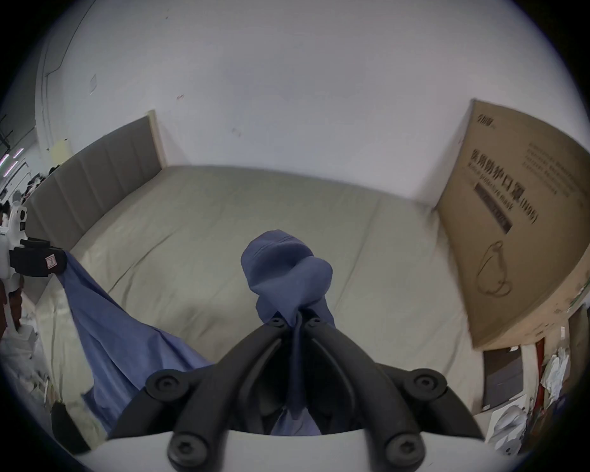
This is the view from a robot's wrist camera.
**Which of these two is further from the camera: pixel <347, 209>, pixel <441, 315>?**
pixel <347, 209>

**By how much does the camera's distance to pixel <358, 201> exceed its distance to pixel <351, 271> in inches? No need to be exact. Leave out the unit.**
8

**Which is closer: pixel <282, 104>, pixel <195, 274>?**
pixel <195, 274>

**How far is it from pixel <358, 201> over to pixel <195, 274> in inches? No need to be exact. Leave out the unit.**
22

**Less than 5 in from the camera: is that where pixel <246, 360> is?**
yep

**In three-dimensional space, how far apart are pixel <246, 360> and pixel <441, 315> in inches? No need to be exact. Leave out the unit.**
18

